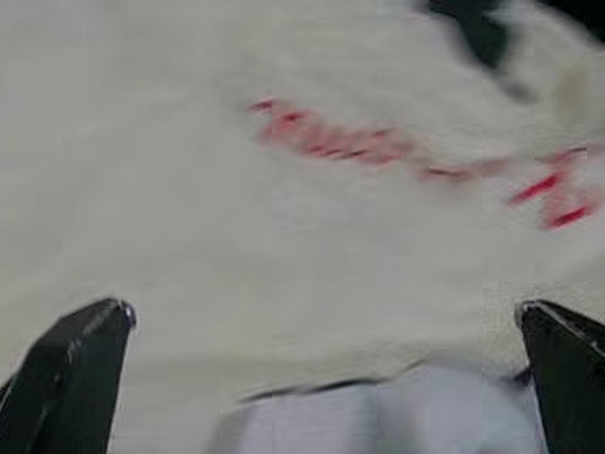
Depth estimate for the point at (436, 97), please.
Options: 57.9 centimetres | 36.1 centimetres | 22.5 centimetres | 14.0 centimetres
36.1 centimetres
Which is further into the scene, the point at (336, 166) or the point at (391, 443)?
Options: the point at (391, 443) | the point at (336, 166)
the point at (336, 166)
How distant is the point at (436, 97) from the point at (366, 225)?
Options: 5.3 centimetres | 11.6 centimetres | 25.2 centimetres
11.6 centimetres
